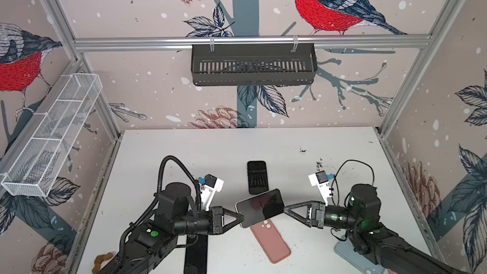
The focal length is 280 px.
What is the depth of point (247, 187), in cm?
104.8
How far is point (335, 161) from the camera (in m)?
1.133
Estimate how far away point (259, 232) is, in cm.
92.2
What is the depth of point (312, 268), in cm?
86.1
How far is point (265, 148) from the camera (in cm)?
120.2
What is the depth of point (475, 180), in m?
0.776
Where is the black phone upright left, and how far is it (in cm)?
(199, 268), 85.7 cm
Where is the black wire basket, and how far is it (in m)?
(212, 63), 0.958 m
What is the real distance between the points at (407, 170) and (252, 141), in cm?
62.7
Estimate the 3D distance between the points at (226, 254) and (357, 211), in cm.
43.0
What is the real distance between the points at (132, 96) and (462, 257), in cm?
126.1
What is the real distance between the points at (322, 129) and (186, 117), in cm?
60.2
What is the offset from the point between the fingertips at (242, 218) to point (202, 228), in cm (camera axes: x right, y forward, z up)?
-9.6, -7.2, -0.8
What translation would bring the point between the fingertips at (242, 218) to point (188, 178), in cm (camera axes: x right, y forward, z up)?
-13.8, -2.3, 10.6
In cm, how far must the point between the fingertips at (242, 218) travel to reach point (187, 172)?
18.7
